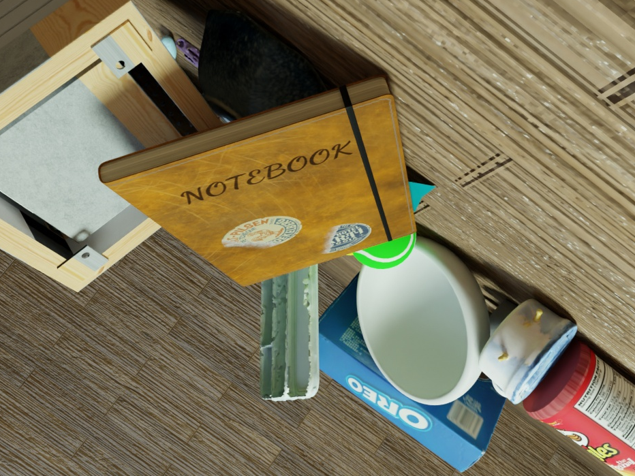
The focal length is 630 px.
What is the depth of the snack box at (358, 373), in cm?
77.5
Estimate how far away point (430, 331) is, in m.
0.622
